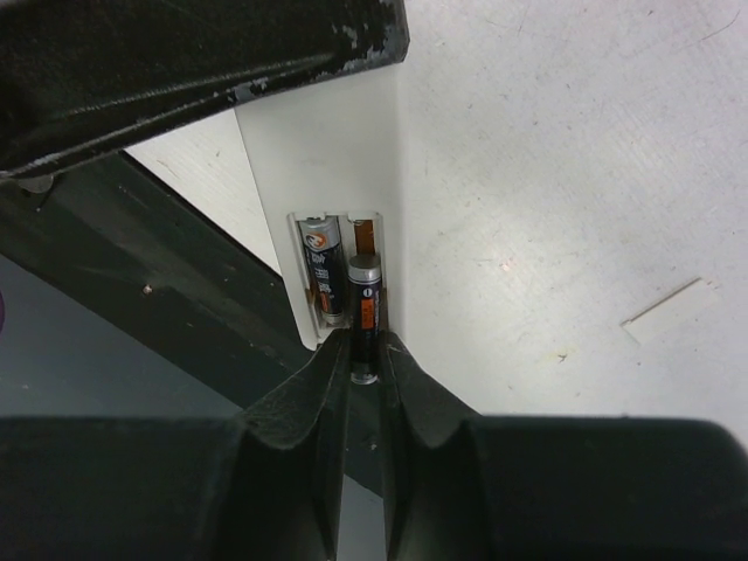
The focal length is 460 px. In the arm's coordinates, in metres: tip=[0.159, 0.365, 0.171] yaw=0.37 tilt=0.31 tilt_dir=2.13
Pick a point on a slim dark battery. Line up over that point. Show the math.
Slim dark battery: at (364, 316)
Where the gripper would land: (362, 336)
Error right in the picture ≈ 0.001 m
Error up in the picture ≈ 0.013 m
Picture right, in the arm's axes = (cos(yaw), sin(yaw)) = (cos(0.37), sin(0.37)) = (0.932, 0.362)
Picture up, in the arm's axes = (-sin(yaw), cos(yaw)) = (-0.362, 0.932)
Move = error right · picture right + error up · picture up = 0.001 · (0.932, 0.362) + 0.013 · (-0.362, 0.932) = (-0.004, 0.012) m
Target = tip + move = (0.159, 0.365) + (-0.004, 0.012) = (0.155, 0.377) m
Distance to move = √((-0.004)² + 0.012²) = 0.013 m
Lined up to begin with (within 0.02 m)? 0.013 < 0.02, so yes
